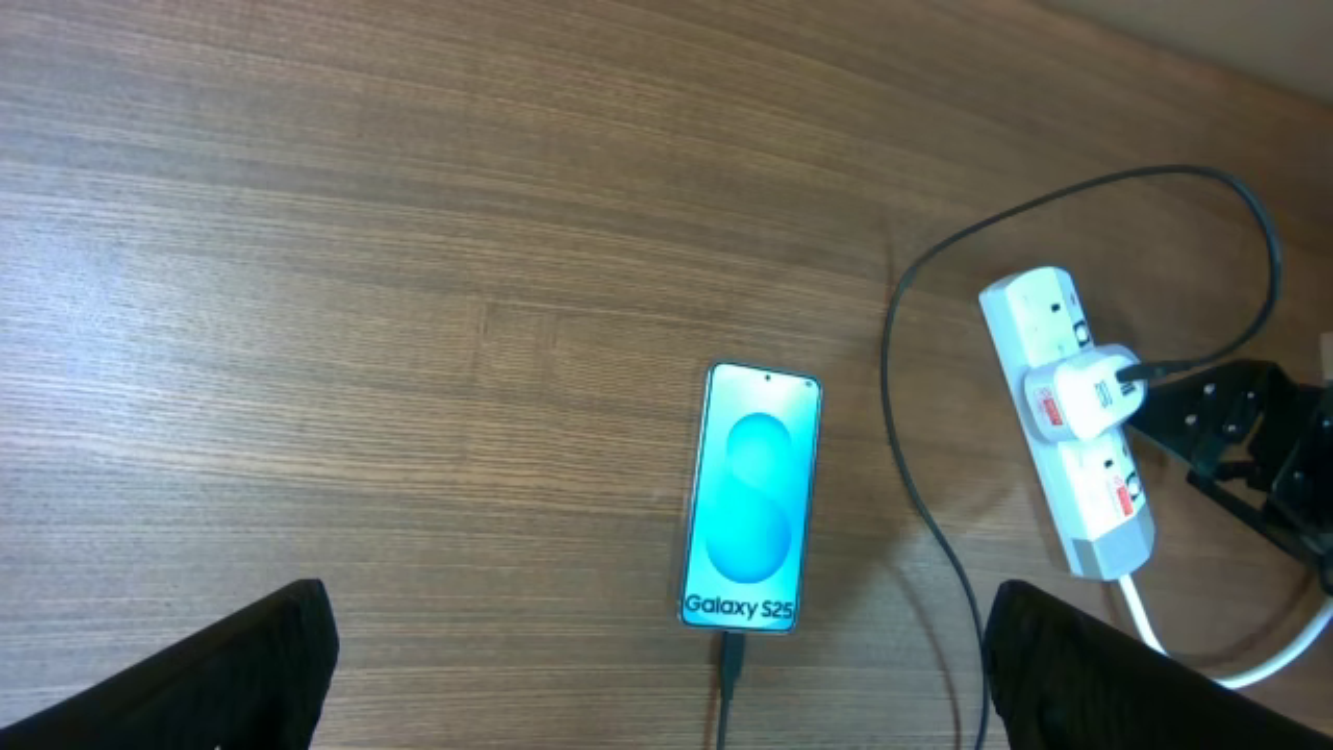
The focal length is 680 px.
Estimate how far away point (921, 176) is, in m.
0.45
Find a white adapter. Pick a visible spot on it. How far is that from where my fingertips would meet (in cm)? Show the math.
Where the fingertips would meet: at (662, 615), depth ≈ 9.5 cm
White adapter: at (1063, 367), depth ≈ 40.7 cm
Forward = object depth - fingertip depth = 40.7 - 9.5 = 31.2 cm
Right of the fingertips ≈ 24.0 cm
Down from the fingertips ≈ -3.9 cm
Straight-line distance = √(forward² + right² + down²) = √(31.2² + 24.0² + (-3.9)²) = 39.6 cm
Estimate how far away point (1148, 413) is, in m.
0.41
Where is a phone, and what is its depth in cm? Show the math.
Location: (746, 530)
Opposite edges: (735, 631), (765, 370)
Size in pixels = √((765 - 735)² + (631 - 370)²) = 263 px
True size ≈ 14.6 cm
Depth = focal length × true size / size in pixels = 680 × 14.6 / 263 = 37.7 cm
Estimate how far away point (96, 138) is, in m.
0.31
